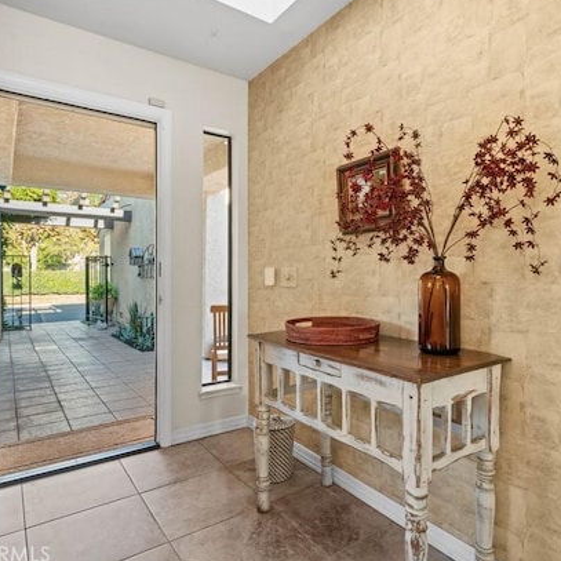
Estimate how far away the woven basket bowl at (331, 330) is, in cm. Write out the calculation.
Endpoints: (285, 330), (379, 330)
Physical size ≈ 39.5 cm
Size in the image = 379 − 285 = 94 px
Focal length ≈ 420 px
Depth = focal length × physical size ÷ size in the image = 420 × 39.5 ÷ 94 = 176.5 cm
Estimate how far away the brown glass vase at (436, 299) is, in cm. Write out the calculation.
Endpoints: (439, 256), (439, 354)
Physical size ≈ 35.3 cm
Size in the image = 354 − 256 = 98 px
Depth = focal length × physical size ÷ size in the image = 420 × 35.3 ÷ 98 = 151.3 cm
